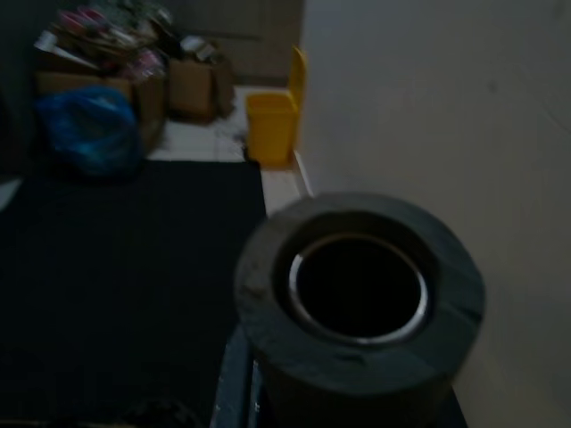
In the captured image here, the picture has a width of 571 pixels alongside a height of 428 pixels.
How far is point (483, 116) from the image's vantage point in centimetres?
47.7

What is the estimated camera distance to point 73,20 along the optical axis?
1346 millimetres

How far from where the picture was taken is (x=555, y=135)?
1.232 ft

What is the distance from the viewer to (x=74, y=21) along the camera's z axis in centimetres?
134.6

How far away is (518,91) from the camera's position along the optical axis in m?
0.420

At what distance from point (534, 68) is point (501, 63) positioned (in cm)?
5.1

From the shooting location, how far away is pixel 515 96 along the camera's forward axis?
42.5 cm

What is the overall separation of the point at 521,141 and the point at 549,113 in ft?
0.136

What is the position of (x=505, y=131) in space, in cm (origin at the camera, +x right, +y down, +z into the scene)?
(26.7, -9.9, 44.1)

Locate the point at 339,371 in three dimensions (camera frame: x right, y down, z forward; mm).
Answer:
(17, 51, 117)

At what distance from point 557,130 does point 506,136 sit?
0.221ft

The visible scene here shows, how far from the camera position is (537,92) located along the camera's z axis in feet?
1.299

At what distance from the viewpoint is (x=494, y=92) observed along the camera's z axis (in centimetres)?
45.7

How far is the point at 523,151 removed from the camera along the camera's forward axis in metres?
0.414

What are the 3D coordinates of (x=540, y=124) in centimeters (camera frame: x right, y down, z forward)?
(27.4, -9.6, 39.2)
